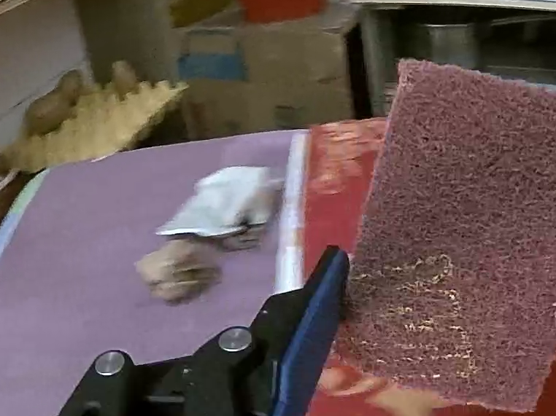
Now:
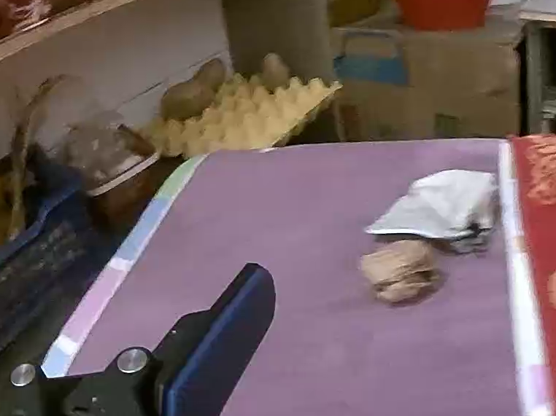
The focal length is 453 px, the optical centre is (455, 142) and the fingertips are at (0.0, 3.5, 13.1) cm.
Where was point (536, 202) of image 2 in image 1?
[319, 192]
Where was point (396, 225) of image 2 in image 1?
[179, 225]
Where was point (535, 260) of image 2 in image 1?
[306, 253]
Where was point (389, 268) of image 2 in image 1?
[156, 268]
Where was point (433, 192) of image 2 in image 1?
[212, 190]
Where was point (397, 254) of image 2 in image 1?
[163, 254]
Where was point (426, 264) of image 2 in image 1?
[192, 262]
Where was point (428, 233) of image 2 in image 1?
[204, 231]
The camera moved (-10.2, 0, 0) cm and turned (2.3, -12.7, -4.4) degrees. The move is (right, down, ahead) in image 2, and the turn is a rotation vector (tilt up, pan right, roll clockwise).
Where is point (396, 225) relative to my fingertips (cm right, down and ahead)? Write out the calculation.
Same point in image 1: (179, 225)
Lens distortion: too large to triangulate
Depth by eye ≈ 34.5 cm
Right of the camera ≈ -4.6 cm
Down from the camera ≈ 6.5 cm
Offset = (right, down, depth) − fingertips = (-4.6, 6.5, 34.5) − (0.0, 3.5, 13.1) = (-4.6, 3.0, 21.4) cm
Between the fingers? no
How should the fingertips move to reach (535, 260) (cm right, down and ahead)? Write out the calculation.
Same point in image 1: (306, 253)
Lens distortion: too large to triangulate
Depth by eye ≈ 32.2 cm
Right of the camera ≈ 5.9 cm
Down from the camera ≈ 8.7 cm
Offset = (right, down, depth) − fingertips = (5.9, 8.7, 32.2) − (0.0, 3.5, 13.1) = (5.9, 5.2, 19.1) cm
Between the fingers? no
